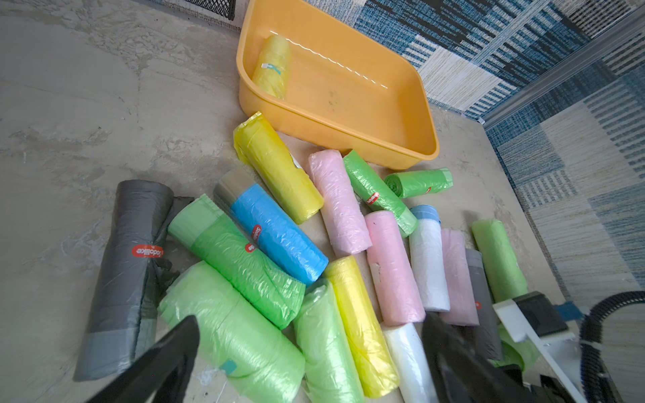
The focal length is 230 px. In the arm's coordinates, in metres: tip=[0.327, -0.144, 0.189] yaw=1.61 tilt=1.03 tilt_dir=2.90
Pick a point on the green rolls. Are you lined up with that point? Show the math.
Green rolls: at (237, 324)
Going straight down, the gripper lands at: (251, 325)
Gap right in the picture ~ -0.012 m
Gap up in the picture ~ 0.000 m
Picture right, in the arm's axes = (cos(yaw), sin(yaw)) = (cos(1.61), sin(1.61)) = (-0.039, 0.999)
Picture up, in the arm's axes = (-sin(yaw), cos(yaw)) = (-0.999, -0.039)
Move = gap right * picture right + gap up * picture up = -0.012 * (-0.039, 0.999) + 0.000 * (-0.999, -0.039) = (0.000, -0.012) m
Target = tip + move = (0.327, -0.144) + (0.000, -0.012) = (0.327, -0.156) m
Distance to move = sqrt(0.000**2 + (-0.012)**2) = 0.012 m
Lined up (within 0.02 m)? 0.012 < 0.02, so yes
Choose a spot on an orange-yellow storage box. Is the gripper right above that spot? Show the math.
Orange-yellow storage box: at (348, 91)
Going straight down, the gripper lands at: (251, 325)
Gap right in the picture ~ 0.151 m
Gap up in the picture ~ 0.386 m
Picture right, in the arm's axes = (cos(yaw), sin(yaw)) = (cos(1.61), sin(1.61)) = (-0.039, 0.999)
Picture up, in the arm's axes = (-sin(yaw), cos(yaw)) = (-0.999, -0.039)
Move = gap right * picture right + gap up * picture up = 0.151 * (-0.039, 0.999) + 0.386 * (-0.999, -0.039) = (-0.392, 0.136) m
Target = tip + move = (0.327, -0.144) + (-0.392, 0.136) = (-0.065, -0.008) m
Distance to move = sqrt((-0.392)**2 + 0.136**2) = 0.415 m
Lined up (within 0.02 m)? 0.415 >= 0.02, so no
